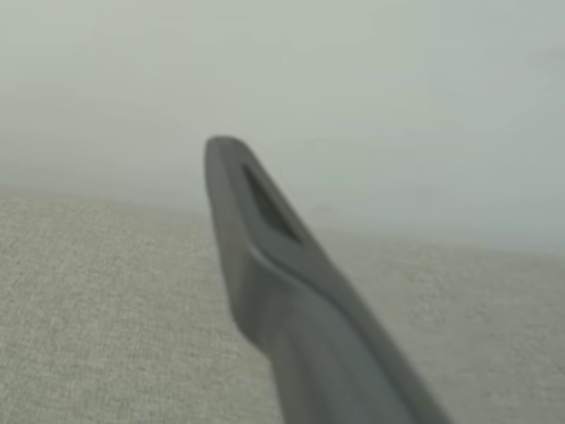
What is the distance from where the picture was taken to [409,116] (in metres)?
0.559

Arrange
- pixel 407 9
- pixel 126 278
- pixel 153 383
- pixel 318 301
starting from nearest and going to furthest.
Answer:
pixel 318 301, pixel 153 383, pixel 126 278, pixel 407 9

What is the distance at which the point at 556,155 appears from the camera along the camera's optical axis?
1.908 ft

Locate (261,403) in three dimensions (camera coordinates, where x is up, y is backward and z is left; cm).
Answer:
(-8.1, -29.3, 1.0)

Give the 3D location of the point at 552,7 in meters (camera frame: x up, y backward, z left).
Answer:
(0.149, -0.515, -0.189)

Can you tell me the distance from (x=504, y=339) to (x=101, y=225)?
0.724 ft

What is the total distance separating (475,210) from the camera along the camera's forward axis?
1.994 ft

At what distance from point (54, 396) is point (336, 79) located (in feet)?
1.165

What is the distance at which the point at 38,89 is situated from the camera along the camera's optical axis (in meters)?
0.531

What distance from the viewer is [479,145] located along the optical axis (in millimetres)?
575

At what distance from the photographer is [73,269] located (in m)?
0.344

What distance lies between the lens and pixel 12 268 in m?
0.336

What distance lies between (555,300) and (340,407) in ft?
1.164

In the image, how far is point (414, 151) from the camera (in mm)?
576

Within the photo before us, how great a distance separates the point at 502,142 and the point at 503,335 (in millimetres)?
247

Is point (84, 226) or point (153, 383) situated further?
point (84, 226)

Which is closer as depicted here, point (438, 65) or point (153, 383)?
point (153, 383)

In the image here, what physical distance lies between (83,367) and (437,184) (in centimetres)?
38.4

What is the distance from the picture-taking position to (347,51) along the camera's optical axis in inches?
20.70

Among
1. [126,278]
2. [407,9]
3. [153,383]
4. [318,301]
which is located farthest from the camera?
[407,9]

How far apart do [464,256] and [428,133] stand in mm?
166

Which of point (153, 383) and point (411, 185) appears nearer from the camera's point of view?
point (153, 383)

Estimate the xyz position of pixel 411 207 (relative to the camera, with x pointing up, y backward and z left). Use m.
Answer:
(0.006, -0.606, -0.105)
